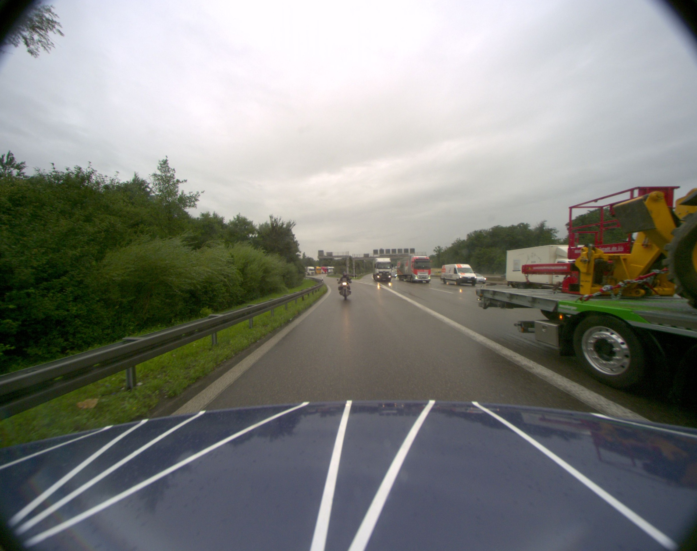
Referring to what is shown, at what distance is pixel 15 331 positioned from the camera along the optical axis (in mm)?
5399

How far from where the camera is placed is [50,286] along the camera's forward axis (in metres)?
6.31

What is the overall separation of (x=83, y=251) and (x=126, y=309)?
2.77 metres

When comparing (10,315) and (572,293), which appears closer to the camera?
(572,293)

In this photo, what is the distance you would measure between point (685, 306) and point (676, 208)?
3.25ft

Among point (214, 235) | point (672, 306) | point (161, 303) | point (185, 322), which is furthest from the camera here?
point (214, 235)

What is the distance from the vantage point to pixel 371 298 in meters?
15.8

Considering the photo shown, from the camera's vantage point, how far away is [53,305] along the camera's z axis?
6607 mm

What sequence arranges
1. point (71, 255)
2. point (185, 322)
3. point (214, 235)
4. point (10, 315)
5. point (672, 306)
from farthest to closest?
point (214, 235) > point (185, 322) > point (71, 255) > point (10, 315) > point (672, 306)

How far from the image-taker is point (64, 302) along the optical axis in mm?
6648

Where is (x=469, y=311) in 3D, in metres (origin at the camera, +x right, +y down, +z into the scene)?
(4.83, 1.32, 9.85)

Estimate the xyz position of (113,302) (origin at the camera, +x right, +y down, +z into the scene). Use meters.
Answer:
(-7.65, 0.76, 7.91)

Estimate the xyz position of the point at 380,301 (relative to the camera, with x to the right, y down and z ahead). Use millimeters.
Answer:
(1766, 1314, 14045)

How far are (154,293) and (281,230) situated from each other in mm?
28724

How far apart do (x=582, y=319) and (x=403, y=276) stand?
131 feet

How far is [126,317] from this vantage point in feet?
30.5

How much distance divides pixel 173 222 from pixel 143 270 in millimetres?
8006

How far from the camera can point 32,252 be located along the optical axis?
6334 millimetres

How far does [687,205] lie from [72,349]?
506 inches

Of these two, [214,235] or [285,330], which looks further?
[214,235]

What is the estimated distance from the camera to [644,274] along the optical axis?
108 inches

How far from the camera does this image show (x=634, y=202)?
4.40m

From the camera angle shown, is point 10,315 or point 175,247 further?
point 175,247
